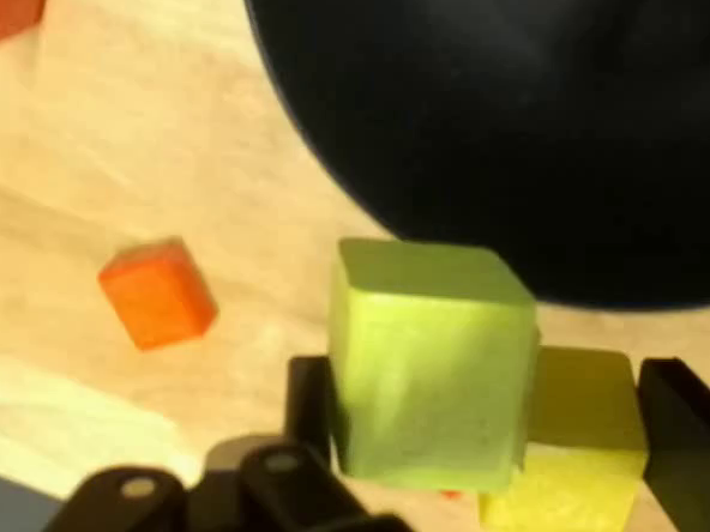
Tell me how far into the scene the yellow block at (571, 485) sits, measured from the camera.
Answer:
0.153 m.
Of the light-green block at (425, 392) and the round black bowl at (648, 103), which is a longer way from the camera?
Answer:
The round black bowl.
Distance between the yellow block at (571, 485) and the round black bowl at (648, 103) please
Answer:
0.135 m.
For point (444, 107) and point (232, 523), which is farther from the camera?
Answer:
Point (444, 107).
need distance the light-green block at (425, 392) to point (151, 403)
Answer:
0.229 m.
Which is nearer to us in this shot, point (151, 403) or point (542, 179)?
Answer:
Point (542, 179).
